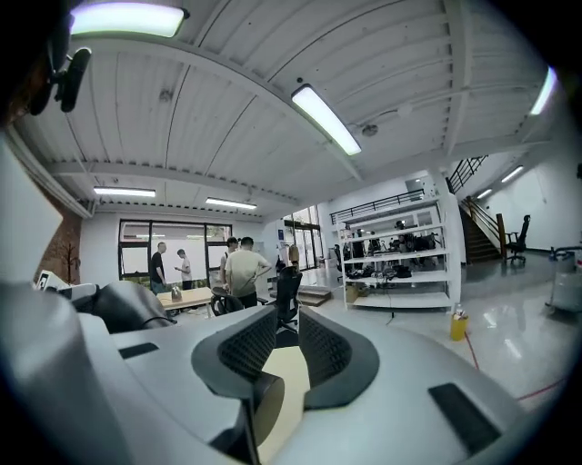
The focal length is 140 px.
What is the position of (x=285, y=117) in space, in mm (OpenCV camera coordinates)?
(-34, -1515, 1396)

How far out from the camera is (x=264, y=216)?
17.463ft

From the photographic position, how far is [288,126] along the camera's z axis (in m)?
1.548

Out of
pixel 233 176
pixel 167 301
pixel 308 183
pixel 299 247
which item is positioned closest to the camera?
pixel 167 301

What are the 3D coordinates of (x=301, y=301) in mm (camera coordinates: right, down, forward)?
(344, 1577, 3291)

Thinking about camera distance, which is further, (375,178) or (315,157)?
(375,178)

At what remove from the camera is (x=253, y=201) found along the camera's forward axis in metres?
3.811

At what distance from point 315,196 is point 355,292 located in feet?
8.855

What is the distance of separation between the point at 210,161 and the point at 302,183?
2077 millimetres

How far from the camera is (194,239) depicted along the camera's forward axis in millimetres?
4010

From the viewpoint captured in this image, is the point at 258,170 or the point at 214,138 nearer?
the point at 214,138

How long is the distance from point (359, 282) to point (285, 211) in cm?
313.2

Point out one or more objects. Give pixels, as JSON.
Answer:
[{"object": "black stub", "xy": [262, 404]}]

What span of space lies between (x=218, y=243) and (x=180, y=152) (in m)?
3.423

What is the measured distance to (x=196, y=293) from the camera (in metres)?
2.074

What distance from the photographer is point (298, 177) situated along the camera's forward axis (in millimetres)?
2920

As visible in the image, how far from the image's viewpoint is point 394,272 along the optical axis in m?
2.233

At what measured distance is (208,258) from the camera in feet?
13.978
